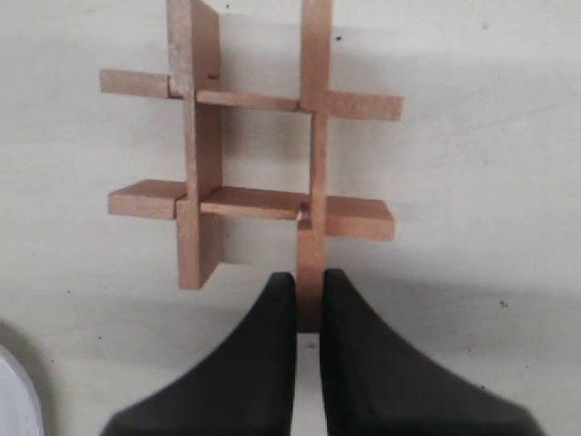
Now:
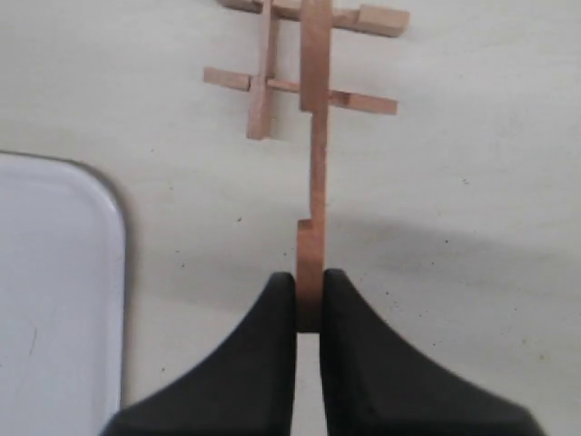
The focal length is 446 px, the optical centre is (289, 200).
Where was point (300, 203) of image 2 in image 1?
hidden
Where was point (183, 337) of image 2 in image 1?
out of view
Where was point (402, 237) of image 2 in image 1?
hidden
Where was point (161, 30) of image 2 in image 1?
[53, 139]
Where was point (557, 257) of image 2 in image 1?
out of view
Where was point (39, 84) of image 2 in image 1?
out of view
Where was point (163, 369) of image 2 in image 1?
out of view
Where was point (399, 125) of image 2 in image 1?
[394, 237]
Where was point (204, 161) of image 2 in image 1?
[133, 303]
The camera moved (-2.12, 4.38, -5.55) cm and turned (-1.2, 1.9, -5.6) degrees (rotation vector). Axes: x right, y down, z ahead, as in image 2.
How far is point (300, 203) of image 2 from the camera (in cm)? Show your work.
Same point in image 1: hidden, so can't triangulate
Depth by eye: about 20.6 cm
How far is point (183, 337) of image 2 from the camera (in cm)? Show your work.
Same point in image 1: out of view, so can't triangulate
Depth by eye: about 22.4 cm
